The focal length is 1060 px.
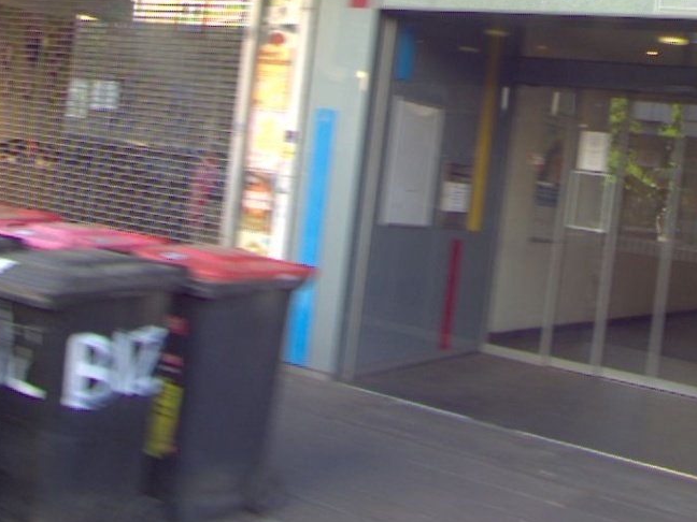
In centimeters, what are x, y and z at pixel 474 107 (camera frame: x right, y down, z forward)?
(99, -114, 810)

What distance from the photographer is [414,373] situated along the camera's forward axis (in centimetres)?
779

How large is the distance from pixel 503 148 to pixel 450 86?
46.0 inches

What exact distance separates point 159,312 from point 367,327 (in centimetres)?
361

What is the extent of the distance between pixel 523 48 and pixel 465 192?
1.44 meters

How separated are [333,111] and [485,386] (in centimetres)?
216

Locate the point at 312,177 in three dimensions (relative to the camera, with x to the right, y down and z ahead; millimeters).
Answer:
(-233, -544, 7181)

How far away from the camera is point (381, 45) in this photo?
6.99m

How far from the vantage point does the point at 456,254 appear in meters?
8.25

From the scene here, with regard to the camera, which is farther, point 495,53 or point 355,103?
point 495,53

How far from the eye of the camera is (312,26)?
7223 millimetres

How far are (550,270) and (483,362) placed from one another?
2.10 m

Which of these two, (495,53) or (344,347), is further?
(495,53)

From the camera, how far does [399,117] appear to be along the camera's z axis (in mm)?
7259

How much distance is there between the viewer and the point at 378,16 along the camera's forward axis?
6.92 metres

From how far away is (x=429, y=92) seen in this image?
7544 millimetres

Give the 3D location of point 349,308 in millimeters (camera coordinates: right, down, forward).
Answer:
(13, 304, 7073)

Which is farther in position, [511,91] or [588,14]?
[511,91]

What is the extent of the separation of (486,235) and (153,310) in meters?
5.19

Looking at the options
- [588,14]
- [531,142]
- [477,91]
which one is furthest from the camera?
[531,142]

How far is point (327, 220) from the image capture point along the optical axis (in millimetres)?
7149

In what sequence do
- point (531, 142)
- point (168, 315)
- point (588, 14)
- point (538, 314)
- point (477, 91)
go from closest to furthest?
point (168, 315) → point (588, 14) → point (477, 91) → point (531, 142) → point (538, 314)

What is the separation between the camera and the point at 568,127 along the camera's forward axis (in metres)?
10.2
